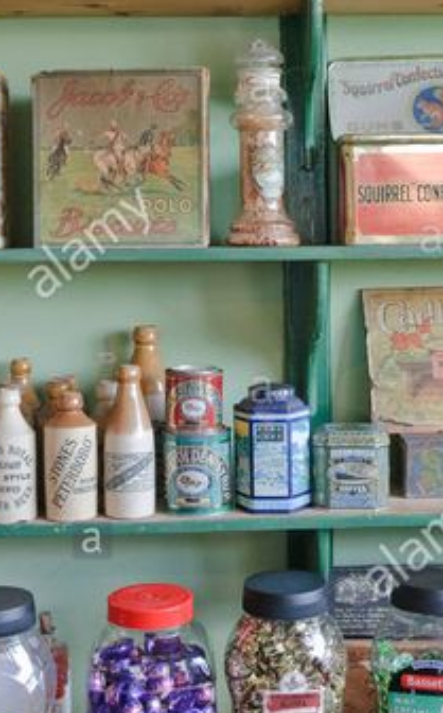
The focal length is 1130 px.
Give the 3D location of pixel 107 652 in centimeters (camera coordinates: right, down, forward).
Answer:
(-15, 38, 148)

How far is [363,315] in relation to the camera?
188 centimetres

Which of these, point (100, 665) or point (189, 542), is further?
point (189, 542)

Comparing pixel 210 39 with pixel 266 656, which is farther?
pixel 210 39

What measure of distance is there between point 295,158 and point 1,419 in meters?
0.63

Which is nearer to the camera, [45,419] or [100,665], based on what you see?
[100,665]

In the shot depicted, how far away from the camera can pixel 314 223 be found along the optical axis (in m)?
1.82

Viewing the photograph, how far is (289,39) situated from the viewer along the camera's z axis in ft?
5.98

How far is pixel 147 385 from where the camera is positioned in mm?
1788

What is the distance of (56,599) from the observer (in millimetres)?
1920

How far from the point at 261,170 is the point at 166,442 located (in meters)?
0.43

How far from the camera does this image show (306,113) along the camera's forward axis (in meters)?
1.76

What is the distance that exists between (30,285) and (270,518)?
566 millimetres

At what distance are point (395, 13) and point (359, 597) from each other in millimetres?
969

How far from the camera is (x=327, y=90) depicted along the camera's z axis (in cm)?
183

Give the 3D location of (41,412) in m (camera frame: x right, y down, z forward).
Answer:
(-0.29, 0.09, 1.82)

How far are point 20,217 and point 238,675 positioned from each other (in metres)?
0.82

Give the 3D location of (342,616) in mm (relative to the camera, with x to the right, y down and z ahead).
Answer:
(199, 426, 1879)

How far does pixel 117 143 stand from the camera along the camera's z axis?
5.61ft

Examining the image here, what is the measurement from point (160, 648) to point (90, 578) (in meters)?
0.46

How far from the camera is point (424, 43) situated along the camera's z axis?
186 cm
